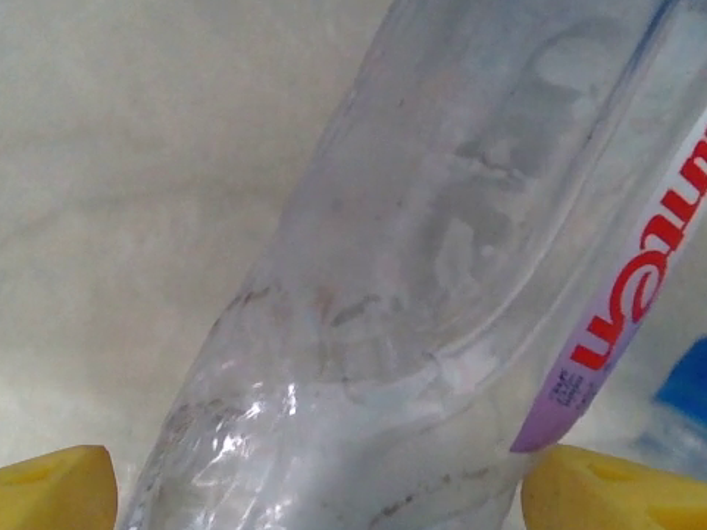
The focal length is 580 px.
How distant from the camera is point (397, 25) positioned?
11.6 cm

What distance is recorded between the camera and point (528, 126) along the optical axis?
0.408ft

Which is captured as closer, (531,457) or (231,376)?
(531,457)

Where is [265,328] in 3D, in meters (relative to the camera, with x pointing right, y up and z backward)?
(-0.019, -0.013, -0.122)

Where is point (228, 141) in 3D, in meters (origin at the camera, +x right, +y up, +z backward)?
(-0.025, 0.025, -0.113)

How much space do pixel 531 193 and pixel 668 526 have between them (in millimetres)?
72

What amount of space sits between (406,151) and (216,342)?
0.184ft

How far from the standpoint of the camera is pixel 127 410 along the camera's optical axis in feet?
0.389

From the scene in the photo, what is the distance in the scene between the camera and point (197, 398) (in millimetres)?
120

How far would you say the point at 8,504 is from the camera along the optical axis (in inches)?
2.66

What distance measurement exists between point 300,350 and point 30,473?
5.9 centimetres

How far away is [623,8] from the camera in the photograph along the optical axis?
124 millimetres

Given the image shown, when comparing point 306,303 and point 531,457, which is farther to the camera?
point 306,303

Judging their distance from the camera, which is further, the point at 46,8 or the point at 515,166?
the point at 515,166

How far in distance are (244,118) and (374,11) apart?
33 millimetres

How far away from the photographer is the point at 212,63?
11.0 cm

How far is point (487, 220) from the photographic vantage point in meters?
0.127

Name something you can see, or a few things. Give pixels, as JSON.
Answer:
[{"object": "clear plastic bottle", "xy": [440, 272]}]
